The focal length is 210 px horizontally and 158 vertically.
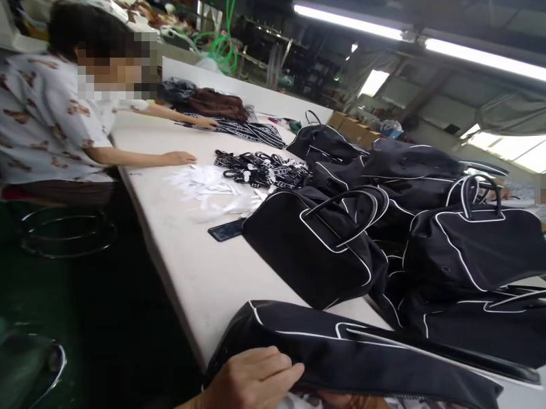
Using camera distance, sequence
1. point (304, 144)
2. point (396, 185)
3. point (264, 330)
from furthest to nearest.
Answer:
point (304, 144), point (396, 185), point (264, 330)

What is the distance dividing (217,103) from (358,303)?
1743 mm

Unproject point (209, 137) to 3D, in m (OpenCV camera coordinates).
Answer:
(-0.390, -0.571, 1.516)

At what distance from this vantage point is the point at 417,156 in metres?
0.675

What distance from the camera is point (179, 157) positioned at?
1.053 meters

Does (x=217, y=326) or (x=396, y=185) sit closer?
(x=217, y=326)

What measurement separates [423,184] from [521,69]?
74.9 cm

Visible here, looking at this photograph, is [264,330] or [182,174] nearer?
[264,330]

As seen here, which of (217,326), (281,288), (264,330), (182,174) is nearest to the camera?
(264,330)

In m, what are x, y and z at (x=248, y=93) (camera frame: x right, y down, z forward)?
(-0.183, -1.247, 1.980)

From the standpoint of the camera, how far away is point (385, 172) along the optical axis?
71.7cm

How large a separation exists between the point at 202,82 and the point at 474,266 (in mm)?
2119

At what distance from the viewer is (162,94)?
1575mm

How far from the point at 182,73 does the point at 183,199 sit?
1.387m

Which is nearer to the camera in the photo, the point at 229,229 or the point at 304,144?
the point at 229,229

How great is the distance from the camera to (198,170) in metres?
1.105

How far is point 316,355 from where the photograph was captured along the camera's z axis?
256mm

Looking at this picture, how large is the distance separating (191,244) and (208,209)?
0.677 ft

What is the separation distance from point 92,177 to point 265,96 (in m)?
1.715

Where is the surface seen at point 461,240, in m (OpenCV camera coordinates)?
(0.504, 0.128, 0.492)

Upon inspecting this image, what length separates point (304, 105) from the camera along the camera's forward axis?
85.63 inches

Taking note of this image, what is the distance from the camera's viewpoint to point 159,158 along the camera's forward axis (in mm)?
1014

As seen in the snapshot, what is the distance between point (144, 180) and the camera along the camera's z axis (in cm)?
92.2
